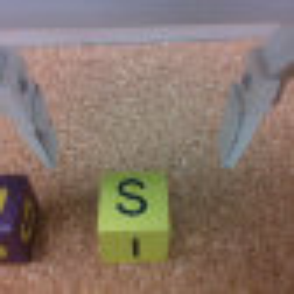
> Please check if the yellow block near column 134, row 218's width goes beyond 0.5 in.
Yes.
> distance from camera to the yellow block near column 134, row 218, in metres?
About 0.17 m.
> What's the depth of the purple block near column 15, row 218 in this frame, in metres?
It's 0.17 m away.
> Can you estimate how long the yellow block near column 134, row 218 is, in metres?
It's 0.04 m long.
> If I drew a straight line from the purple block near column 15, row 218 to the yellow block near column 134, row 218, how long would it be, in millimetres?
The distance is about 55 mm.
